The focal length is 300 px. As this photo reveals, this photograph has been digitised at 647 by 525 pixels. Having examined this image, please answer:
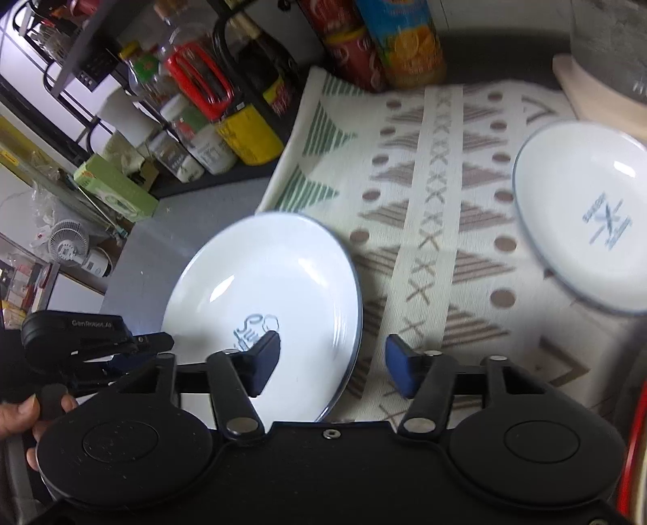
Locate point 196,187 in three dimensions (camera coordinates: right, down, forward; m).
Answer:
(-0.209, -0.122, 0.422)

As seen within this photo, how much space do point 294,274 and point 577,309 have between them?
0.718 ft

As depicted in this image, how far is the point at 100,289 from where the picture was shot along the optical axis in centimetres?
108.9

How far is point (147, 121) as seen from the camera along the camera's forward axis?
36.6 centimetres

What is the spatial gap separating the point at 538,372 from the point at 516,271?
0.241 feet

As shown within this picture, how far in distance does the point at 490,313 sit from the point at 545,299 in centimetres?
4.3

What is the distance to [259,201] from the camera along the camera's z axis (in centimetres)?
34.8

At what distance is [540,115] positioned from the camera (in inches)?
8.69

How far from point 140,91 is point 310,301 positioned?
0.394m

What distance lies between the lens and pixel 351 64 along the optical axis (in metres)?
0.318

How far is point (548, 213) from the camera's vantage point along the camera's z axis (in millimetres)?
189

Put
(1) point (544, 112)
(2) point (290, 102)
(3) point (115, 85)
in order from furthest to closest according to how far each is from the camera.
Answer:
1. (3) point (115, 85)
2. (2) point (290, 102)
3. (1) point (544, 112)

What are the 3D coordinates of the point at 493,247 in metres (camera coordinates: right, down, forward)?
(0.121, -0.014, 0.201)

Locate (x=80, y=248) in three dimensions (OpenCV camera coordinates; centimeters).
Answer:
(-107.2, -7.5, 95.1)

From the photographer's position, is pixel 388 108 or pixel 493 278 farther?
pixel 388 108

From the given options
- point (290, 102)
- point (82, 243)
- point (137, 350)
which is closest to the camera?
point (137, 350)

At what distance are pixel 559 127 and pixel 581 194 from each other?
6.1 centimetres

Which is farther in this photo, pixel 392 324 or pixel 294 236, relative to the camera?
pixel 294 236

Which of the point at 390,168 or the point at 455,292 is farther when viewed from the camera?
the point at 390,168

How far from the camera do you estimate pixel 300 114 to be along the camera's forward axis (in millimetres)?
291

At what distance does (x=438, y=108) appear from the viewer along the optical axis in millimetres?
285

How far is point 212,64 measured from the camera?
0.771 feet

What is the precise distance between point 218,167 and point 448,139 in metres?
0.300
